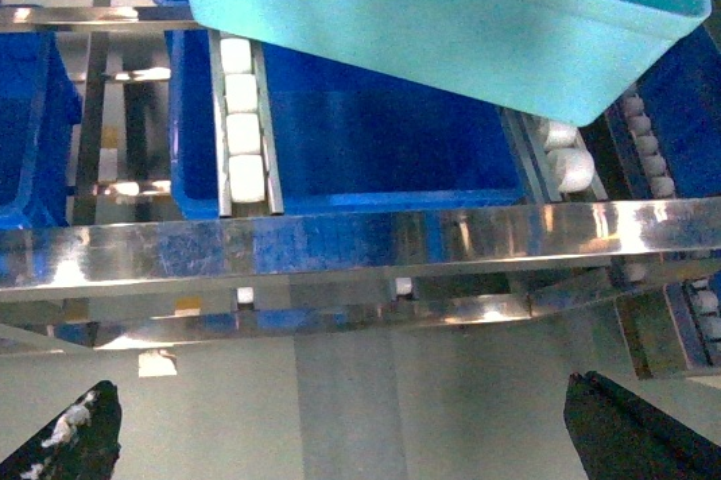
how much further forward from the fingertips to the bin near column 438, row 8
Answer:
11.4 in from the fingertips.
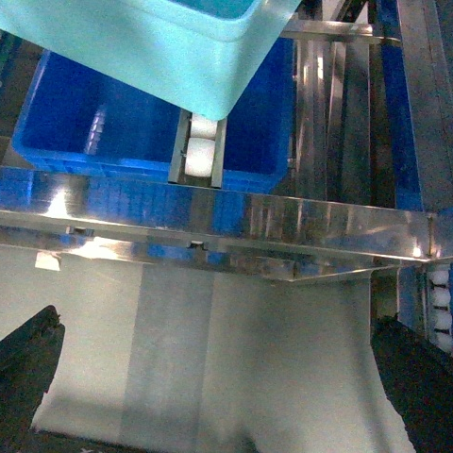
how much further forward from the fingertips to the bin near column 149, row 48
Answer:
8.5 in from the fingertips.
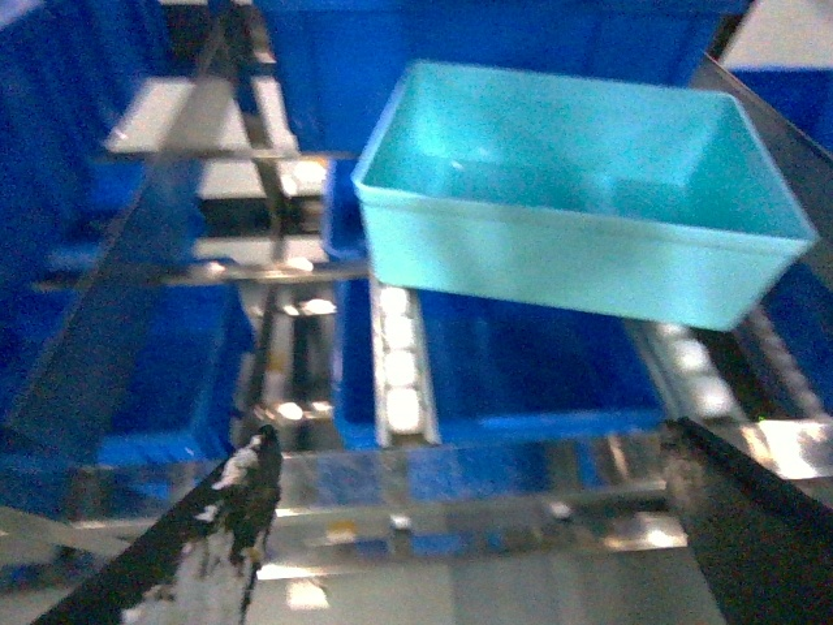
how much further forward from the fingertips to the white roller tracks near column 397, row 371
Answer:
9.7 in from the fingertips.
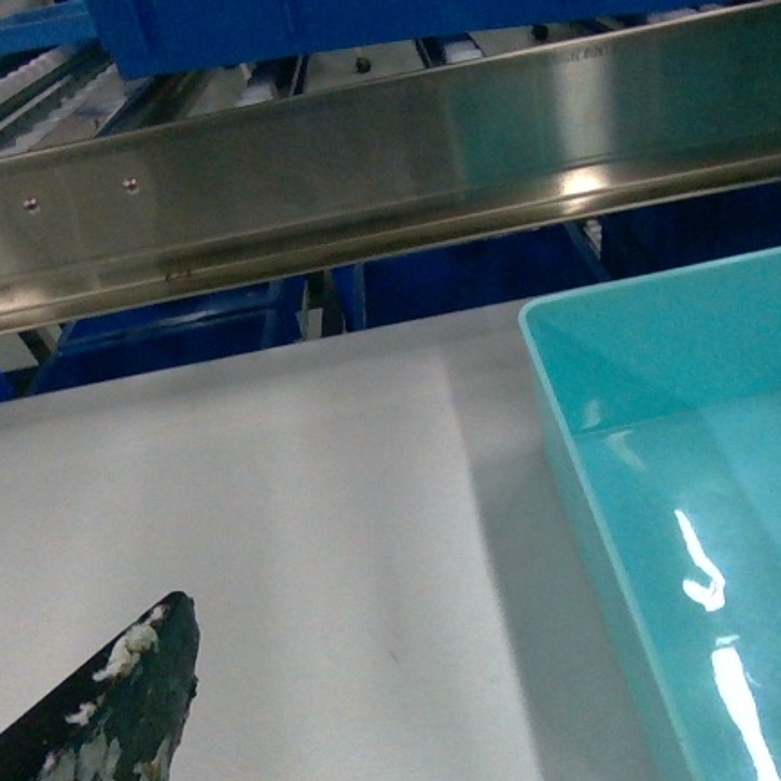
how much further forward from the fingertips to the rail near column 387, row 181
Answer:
14.5 in from the fingertips.
